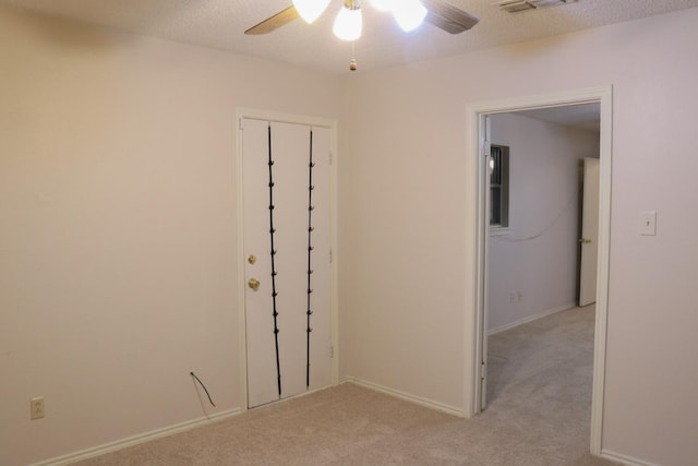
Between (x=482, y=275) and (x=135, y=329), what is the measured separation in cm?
212

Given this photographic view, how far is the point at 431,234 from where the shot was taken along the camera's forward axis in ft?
11.9

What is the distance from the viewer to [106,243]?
295 cm

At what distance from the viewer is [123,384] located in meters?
3.04

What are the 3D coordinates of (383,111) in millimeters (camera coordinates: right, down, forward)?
(244, -861, 3850)

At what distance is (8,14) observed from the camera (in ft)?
8.47

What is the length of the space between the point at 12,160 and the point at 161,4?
3.46ft

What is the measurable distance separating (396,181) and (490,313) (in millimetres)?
2281

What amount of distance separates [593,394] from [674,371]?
0.43m

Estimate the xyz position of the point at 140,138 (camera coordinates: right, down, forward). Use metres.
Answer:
(-1.17, -0.53, 3.04)

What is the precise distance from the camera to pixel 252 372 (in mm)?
3623

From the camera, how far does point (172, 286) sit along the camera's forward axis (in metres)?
3.21

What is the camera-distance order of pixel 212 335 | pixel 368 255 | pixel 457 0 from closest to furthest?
pixel 457 0 → pixel 212 335 → pixel 368 255

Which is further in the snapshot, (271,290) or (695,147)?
(271,290)

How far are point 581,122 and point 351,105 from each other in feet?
11.6

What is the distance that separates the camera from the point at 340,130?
4.05m

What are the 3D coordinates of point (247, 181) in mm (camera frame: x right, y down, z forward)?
(-663, -333, 3516)

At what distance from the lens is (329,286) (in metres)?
4.05

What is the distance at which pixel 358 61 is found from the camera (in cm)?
361

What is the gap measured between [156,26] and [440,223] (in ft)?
6.70

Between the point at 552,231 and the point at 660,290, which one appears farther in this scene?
the point at 552,231

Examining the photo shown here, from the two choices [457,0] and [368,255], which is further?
[368,255]

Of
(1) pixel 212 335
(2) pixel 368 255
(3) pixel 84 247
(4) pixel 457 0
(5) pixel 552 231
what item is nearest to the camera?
(4) pixel 457 0
